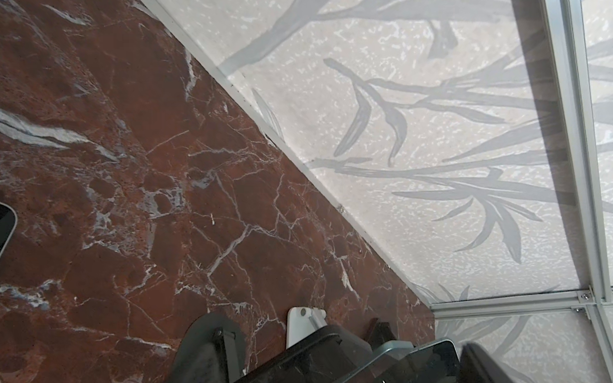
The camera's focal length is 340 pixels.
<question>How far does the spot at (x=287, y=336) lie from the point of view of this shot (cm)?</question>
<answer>Around 44.5 centimeters</answer>
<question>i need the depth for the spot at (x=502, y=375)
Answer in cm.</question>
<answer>Around 7.6 centimeters</answer>
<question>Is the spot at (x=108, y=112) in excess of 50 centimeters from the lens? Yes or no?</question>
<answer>No</answer>
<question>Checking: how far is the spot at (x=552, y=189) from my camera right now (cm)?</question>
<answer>Around 53.2 centimeters</answer>
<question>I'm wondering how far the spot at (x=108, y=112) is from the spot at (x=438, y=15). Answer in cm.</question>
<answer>Around 35.9 centimeters</answer>
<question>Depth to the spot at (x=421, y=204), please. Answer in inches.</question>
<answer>Around 24.8 inches</answer>
